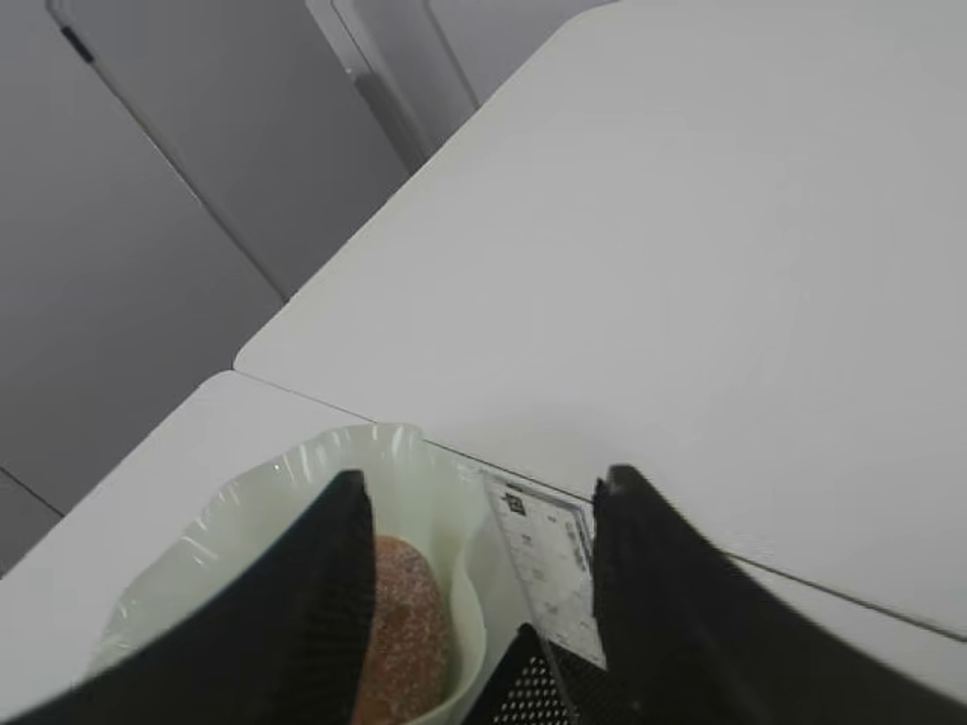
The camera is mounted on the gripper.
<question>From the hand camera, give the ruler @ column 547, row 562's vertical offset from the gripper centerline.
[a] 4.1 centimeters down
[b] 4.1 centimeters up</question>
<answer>a</answer>
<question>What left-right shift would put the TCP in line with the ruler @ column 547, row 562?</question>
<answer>1.6 centimeters to the right</answer>
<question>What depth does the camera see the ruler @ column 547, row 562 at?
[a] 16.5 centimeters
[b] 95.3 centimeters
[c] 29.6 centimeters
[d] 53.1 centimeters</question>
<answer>a</answer>
